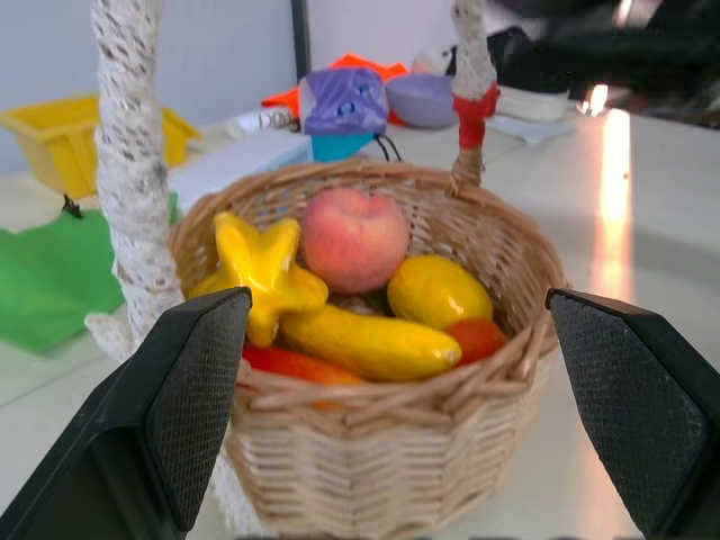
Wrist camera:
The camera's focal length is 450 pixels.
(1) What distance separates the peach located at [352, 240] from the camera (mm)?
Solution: 257
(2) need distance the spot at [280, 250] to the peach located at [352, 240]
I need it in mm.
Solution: 56
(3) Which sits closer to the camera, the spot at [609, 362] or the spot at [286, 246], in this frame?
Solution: spot at [609, 362]
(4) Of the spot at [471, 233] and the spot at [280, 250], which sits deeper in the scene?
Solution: spot at [471, 233]
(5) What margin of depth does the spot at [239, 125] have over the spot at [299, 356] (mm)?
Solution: 386
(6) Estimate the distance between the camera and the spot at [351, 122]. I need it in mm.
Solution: 610
